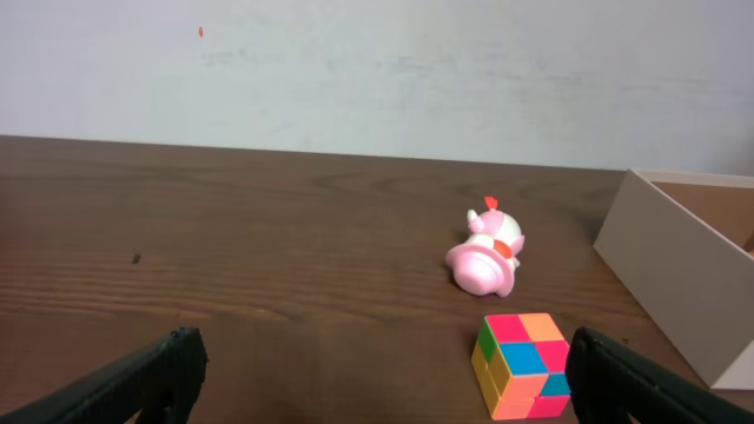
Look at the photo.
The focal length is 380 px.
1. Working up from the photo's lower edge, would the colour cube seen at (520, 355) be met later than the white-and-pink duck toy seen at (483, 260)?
no
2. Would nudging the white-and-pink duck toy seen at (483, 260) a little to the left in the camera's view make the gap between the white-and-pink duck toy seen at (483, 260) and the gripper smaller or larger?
smaller
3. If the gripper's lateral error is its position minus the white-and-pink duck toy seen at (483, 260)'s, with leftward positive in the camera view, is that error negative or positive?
positive
